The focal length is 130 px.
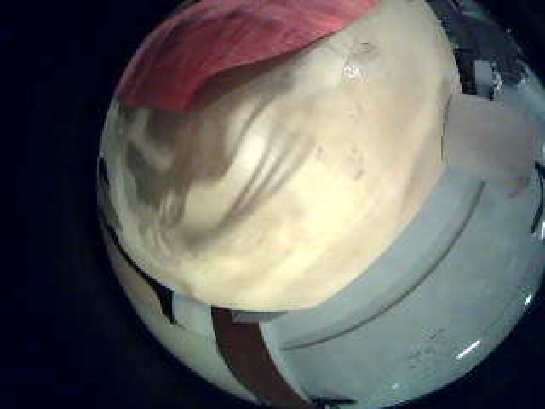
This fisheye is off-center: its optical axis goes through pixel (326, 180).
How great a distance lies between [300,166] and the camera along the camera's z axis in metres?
0.097

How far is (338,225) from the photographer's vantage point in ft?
0.485

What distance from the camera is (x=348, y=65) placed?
77 millimetres

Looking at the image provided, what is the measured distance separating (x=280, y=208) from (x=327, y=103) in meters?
0.092

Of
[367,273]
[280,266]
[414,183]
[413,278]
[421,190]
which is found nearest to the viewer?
[280,266]

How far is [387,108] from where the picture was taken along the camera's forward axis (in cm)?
10.9

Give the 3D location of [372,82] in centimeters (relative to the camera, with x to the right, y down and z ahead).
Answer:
(3.9, -8.5, 9.1)

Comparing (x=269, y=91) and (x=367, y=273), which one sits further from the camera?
(x=367, y=273)

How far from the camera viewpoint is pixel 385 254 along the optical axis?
629 mm

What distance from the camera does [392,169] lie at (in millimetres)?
152

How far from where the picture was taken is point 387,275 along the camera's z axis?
1.838ft

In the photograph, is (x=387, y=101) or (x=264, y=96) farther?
(x=387, y=101)

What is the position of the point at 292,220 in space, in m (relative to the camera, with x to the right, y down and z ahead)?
(-0.033, 0.038, 0.115)

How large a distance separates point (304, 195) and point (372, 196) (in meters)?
0.089

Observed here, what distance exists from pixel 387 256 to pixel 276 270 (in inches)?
27.86

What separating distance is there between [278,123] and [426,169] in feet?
0.852

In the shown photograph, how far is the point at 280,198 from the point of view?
100 mm

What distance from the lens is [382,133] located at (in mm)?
120

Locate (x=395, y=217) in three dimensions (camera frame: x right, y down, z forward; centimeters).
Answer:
(13.1, 7.1, 21.9)

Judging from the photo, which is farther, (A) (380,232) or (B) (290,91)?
(A) (380,232)

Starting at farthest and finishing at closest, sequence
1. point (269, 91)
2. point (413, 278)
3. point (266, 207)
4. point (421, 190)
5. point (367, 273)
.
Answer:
point (367, 273) → point (413, 278) → point (421, 190) → point (266, 207) → point (269, 91)

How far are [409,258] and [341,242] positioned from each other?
649 millimetres

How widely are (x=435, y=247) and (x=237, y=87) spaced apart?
84.5 centimetres
